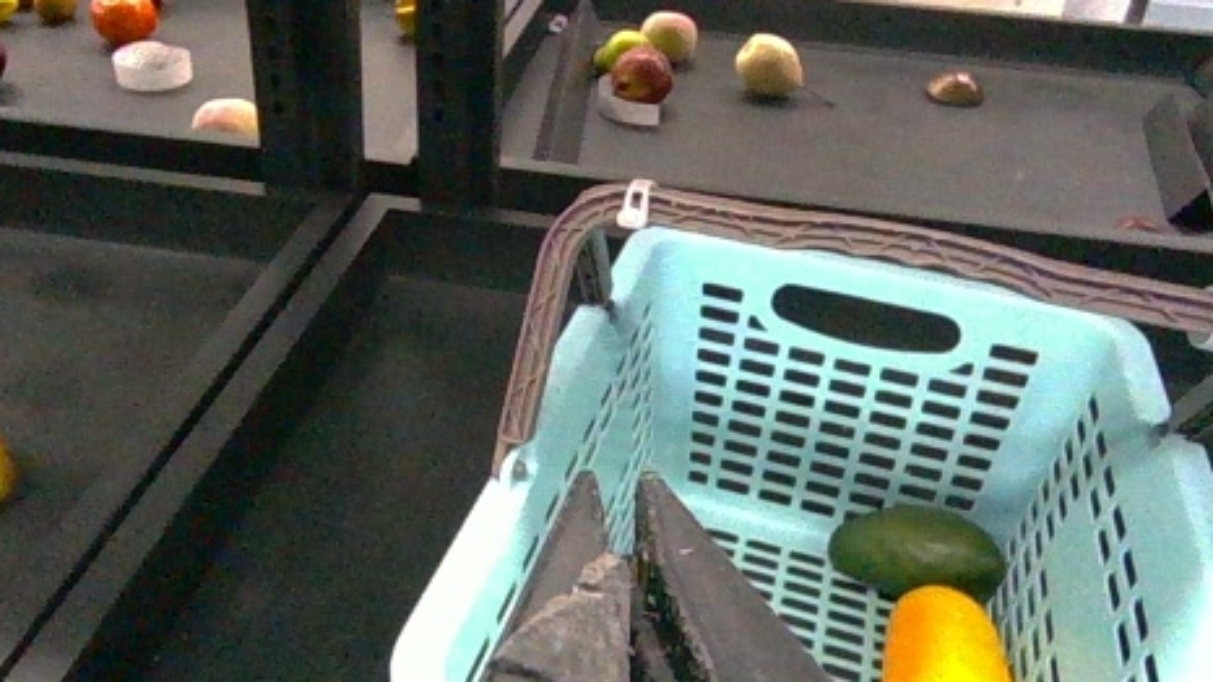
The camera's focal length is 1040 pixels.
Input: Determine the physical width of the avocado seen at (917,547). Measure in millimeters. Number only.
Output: 47
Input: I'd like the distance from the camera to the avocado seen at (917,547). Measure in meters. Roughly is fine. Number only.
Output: 0.60
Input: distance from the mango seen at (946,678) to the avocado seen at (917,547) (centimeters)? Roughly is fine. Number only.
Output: 10
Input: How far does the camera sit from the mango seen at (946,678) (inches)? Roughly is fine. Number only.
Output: 20
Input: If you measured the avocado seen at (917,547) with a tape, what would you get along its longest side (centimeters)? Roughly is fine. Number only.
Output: 10
